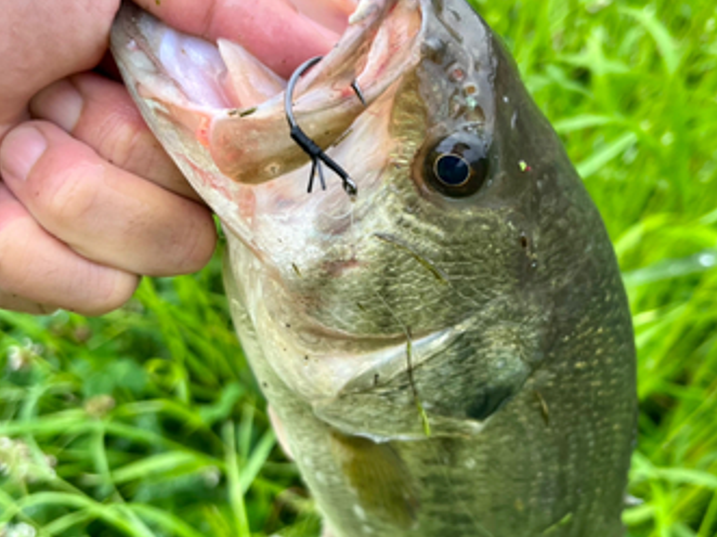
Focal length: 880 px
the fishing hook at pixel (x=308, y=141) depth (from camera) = 0.225 m
